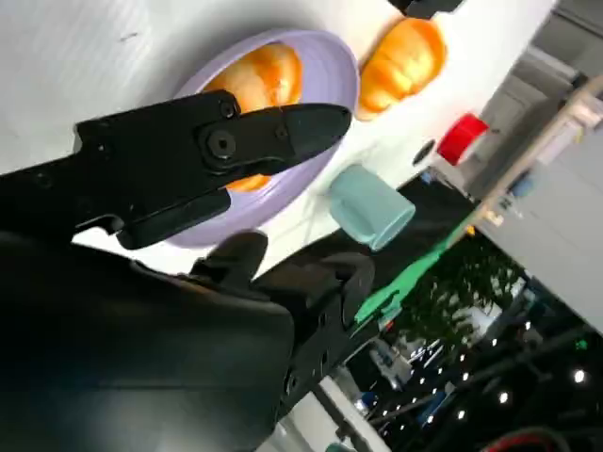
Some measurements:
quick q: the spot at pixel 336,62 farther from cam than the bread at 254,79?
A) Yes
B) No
A) Yes

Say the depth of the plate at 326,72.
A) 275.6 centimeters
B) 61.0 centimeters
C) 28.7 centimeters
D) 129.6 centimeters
C) 28.7 centimeters

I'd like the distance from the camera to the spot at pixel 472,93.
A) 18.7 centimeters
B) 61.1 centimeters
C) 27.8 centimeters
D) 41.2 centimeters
B) 61.1 centimeters

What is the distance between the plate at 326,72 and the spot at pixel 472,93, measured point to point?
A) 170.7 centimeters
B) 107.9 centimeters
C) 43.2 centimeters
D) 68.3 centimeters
C) 43.2 centimeters

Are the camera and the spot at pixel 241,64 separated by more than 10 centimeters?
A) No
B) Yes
B) Yes

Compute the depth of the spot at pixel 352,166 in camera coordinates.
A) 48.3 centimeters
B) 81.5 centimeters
A) 48.3 centimeters

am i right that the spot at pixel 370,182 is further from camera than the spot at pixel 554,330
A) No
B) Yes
A) No

